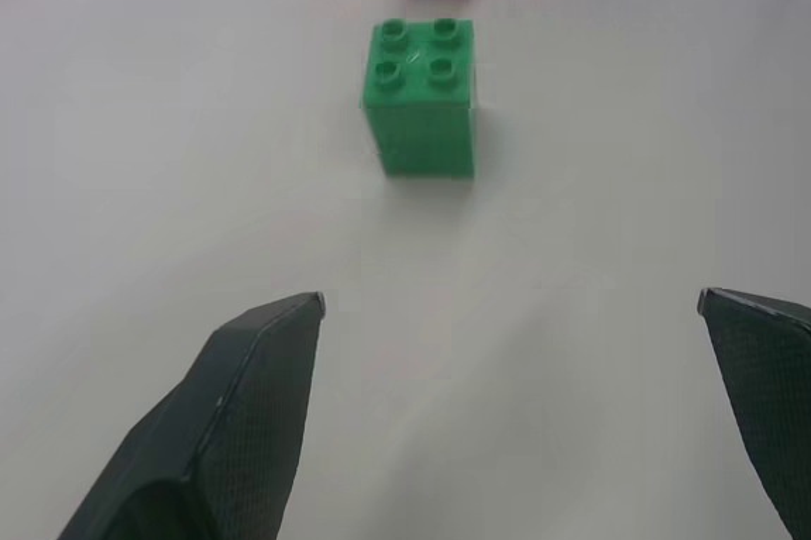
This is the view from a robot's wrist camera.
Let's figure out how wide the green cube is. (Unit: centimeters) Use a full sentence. The real width of the green cube is roughly 3.1 centimetres.
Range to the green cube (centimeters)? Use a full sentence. From where the picture was taken, the green cube is about 16.3 centimetres away.
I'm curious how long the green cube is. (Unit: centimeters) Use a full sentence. In the real world, the longest dimension of the green cube is about 4.7 centimetres.
